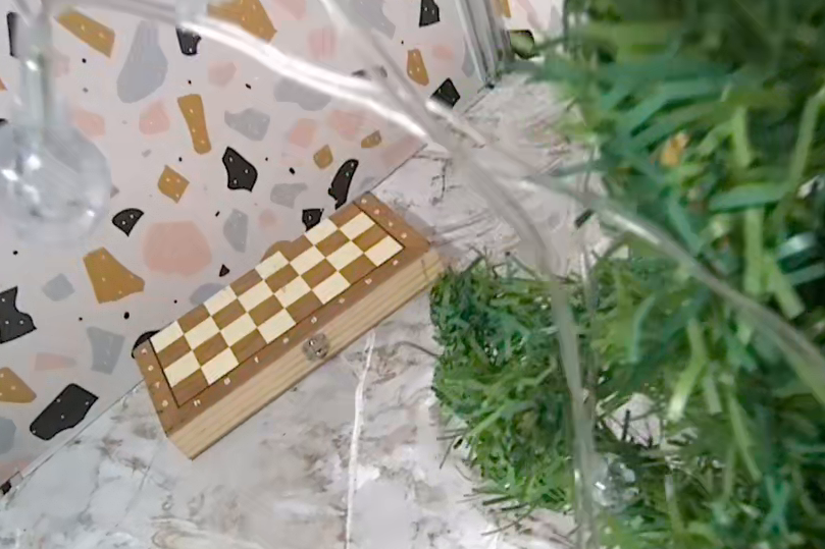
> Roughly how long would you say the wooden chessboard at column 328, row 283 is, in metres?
0.24 m.
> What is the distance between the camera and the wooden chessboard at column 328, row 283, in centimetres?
55 cm.
